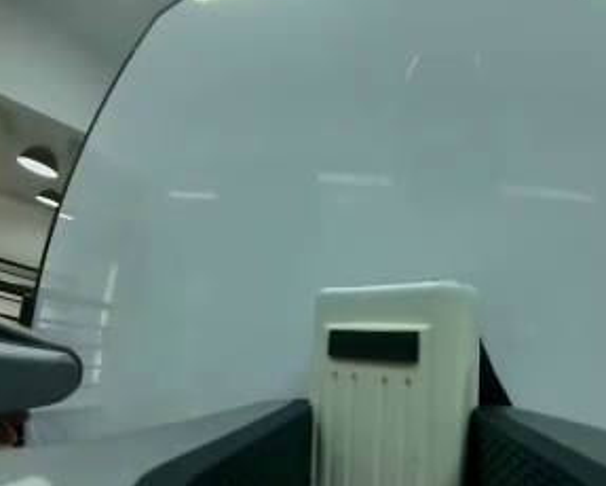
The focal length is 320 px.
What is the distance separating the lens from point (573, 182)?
4.34 inches

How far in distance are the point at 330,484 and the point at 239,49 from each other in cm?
37.7

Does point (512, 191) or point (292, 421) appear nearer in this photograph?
point (292, 421)

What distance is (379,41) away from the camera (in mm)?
210

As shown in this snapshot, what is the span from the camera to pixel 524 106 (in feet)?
0.44

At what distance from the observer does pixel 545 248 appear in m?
0.11

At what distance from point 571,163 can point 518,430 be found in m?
0.13

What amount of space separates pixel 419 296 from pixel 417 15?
22.2 centimetres

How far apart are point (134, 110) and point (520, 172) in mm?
501

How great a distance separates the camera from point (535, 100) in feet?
0.43

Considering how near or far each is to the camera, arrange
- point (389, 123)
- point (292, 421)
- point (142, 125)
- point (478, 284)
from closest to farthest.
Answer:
1. point (292, 421)
2. point (478, 284)
3. point (389, 123)
4. point (142, 125)

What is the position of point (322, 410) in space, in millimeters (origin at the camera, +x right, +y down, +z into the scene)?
(4, 55, 97)

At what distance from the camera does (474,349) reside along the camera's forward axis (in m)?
0.08

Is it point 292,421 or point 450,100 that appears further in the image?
point 450,100

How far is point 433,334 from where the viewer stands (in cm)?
8.1

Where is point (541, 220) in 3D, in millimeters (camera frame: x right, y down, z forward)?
(105, -11, 116)

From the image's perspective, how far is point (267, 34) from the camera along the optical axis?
0.30m

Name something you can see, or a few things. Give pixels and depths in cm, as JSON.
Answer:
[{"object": "cream plastic eraser", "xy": [393, 453], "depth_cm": 7.9}]
